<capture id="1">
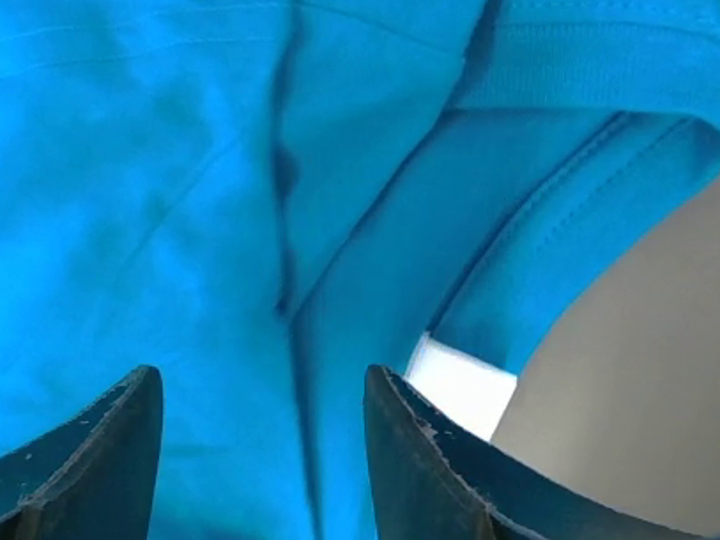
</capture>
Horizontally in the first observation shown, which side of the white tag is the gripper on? Left
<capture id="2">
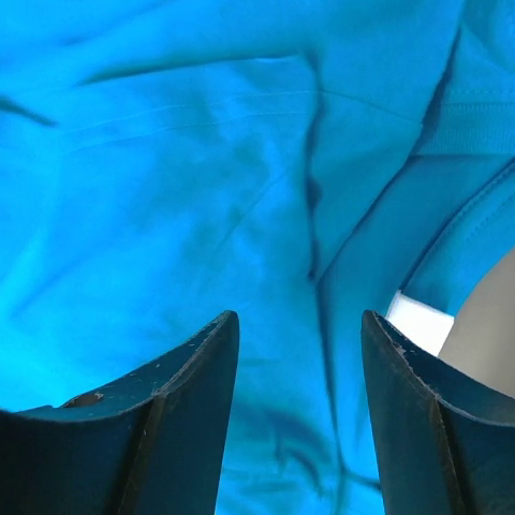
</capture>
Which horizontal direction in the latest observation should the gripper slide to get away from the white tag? Left
